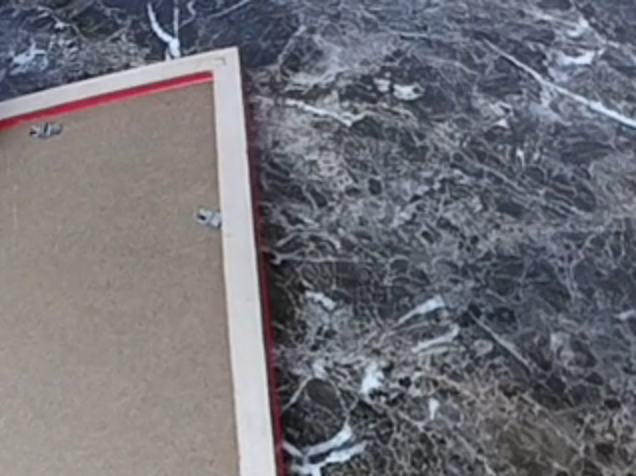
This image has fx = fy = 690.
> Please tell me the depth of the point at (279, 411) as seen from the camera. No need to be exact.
approximately 12 in
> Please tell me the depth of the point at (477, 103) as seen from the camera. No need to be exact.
approximately 15 in
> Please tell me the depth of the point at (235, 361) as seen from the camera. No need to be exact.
approximately 12 in
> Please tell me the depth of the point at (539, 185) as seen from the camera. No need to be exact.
approximately 13 in
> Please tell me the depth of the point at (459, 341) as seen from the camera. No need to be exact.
approximately 12 in
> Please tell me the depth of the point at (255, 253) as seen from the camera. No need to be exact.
approximately 13 in
